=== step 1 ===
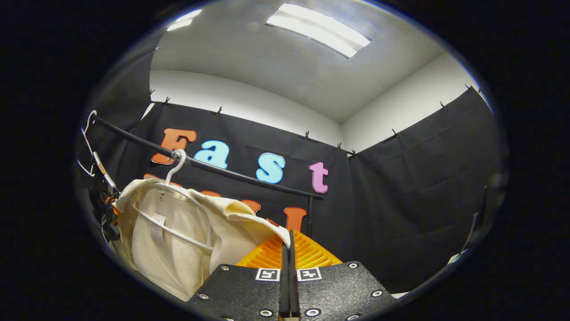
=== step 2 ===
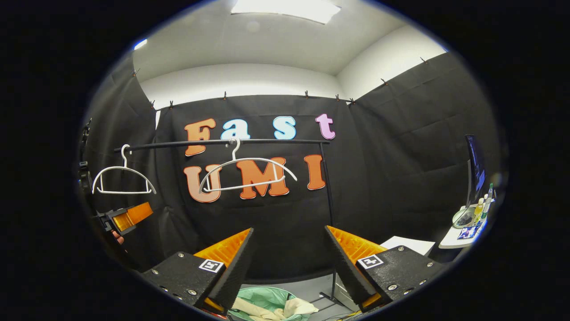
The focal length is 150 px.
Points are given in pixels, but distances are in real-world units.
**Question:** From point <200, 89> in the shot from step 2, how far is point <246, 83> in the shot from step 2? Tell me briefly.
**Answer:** approx 0.66 m

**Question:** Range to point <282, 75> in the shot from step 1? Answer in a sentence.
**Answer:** Its depth is about 1.61 m.

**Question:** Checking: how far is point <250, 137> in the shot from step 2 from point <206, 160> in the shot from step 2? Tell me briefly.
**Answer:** Looks like 0.42 m.

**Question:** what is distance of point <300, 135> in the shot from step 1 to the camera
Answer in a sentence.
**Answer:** It's 1.26 m away.

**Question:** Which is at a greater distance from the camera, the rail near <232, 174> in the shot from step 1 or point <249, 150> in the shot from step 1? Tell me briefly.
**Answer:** point <249, 150> in the shot from step 1

